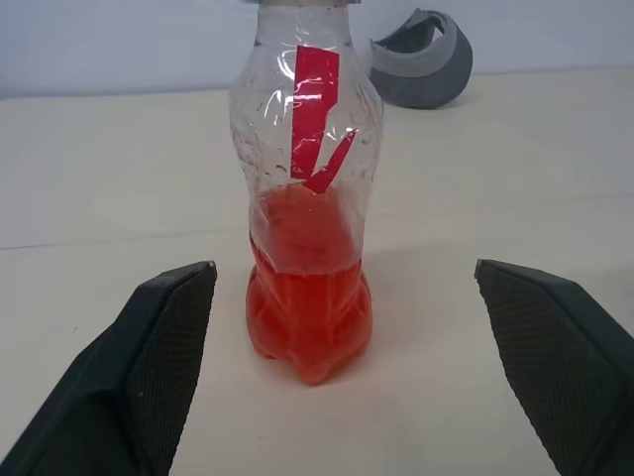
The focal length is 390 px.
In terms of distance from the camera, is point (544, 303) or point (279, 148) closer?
point (544, 303)

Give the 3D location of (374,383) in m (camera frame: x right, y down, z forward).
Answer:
(0.025, 0.060, 0.164)

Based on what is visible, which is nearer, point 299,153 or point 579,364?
point 579,364

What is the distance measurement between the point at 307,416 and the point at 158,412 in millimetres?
96

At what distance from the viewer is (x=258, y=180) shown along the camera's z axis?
0.439 ft

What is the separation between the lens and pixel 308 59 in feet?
0.38

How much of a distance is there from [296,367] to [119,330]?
10.6 centimetres

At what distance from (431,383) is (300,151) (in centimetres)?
11.0

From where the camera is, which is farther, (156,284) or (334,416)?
(334,416)

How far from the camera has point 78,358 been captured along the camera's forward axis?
6.2 cm

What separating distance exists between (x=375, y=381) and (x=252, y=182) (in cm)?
9.7

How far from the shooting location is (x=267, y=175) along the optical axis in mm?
129

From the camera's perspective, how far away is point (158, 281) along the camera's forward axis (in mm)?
80

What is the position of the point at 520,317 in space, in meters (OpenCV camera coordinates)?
(0.043, 0.016, 0.083)

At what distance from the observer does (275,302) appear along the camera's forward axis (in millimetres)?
154

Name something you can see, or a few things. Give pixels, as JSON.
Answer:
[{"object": "drink", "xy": [309, 315]}]

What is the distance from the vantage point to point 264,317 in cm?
16.1

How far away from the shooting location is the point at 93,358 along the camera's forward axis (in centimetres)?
6.1
